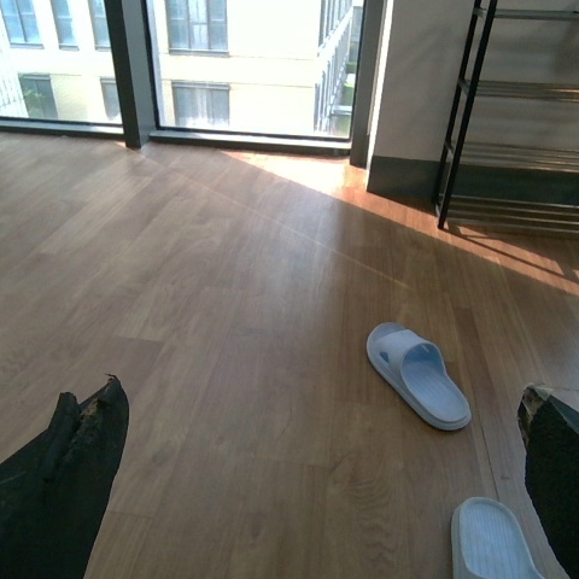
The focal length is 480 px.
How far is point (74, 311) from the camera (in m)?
0.962
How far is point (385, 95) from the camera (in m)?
1.468
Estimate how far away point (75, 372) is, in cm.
82.3
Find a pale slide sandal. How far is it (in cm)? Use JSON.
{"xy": [409, 361], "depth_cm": 83.6}
